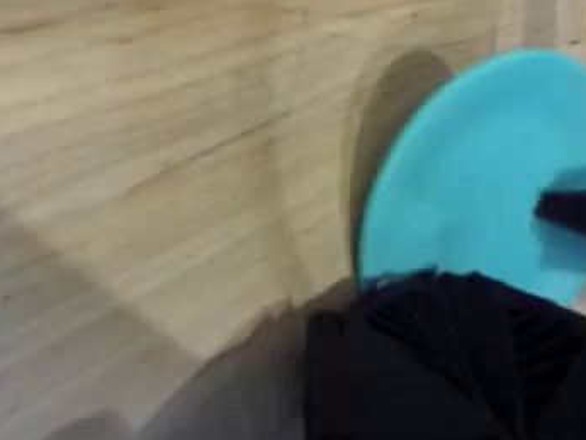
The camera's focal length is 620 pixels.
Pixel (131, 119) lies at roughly 11.9 cm from the camera.
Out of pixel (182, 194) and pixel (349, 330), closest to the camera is pixel (182, 194).
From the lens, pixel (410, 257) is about 19.2 cm away.
